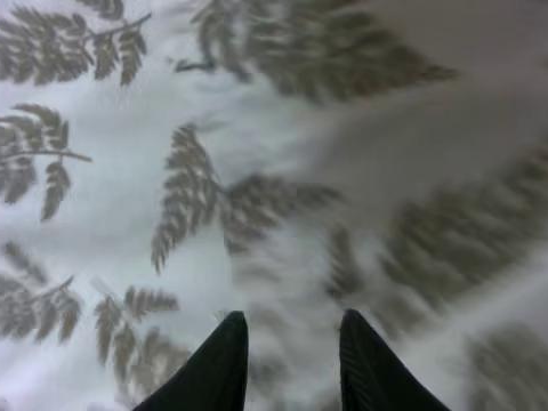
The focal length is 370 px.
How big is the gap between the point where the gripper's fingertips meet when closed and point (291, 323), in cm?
4.8

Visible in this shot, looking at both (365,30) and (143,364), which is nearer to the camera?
(365,30)

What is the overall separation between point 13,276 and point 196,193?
4.53 inches

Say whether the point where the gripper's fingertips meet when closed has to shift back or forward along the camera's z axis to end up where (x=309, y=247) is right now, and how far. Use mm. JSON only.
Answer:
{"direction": "forward", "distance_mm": 40}

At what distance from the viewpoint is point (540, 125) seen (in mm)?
104

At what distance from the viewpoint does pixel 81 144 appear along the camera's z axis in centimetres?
16.1

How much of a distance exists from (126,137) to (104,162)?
0.016 m

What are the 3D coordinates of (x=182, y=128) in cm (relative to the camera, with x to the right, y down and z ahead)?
(-3.5, -3.0, 14.4)

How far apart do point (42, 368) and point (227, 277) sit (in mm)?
120

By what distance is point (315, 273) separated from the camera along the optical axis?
13.5cm

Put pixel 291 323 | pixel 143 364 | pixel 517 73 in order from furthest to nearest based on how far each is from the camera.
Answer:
pixel 143 364
pixel 291 323
pixel 517 73

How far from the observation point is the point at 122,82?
0.149m

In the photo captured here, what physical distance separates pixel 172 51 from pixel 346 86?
67 mm

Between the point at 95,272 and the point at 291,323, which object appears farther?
the point at 95,272

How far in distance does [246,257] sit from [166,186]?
43 mm

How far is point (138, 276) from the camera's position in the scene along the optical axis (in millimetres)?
162

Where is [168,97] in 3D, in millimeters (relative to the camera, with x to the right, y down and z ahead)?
(-40, -41, 144)

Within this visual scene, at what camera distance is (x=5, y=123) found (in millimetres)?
173

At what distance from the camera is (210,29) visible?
0.441ft

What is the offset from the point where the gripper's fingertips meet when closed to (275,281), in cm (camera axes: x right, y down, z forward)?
(-0.4, -0.6, 4.6)

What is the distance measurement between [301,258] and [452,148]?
0.208 ft

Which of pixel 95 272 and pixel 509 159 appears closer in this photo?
pixel 509 159

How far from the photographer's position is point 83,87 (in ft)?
0.511

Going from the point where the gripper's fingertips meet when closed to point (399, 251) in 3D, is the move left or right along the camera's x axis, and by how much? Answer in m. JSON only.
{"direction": "right", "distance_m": 0.038}

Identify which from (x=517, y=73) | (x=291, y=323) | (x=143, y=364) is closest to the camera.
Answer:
(x=517, y=73)

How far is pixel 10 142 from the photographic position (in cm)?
17.4

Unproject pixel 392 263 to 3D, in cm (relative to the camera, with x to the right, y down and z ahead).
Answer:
(4.1, 2.0, 12.5)
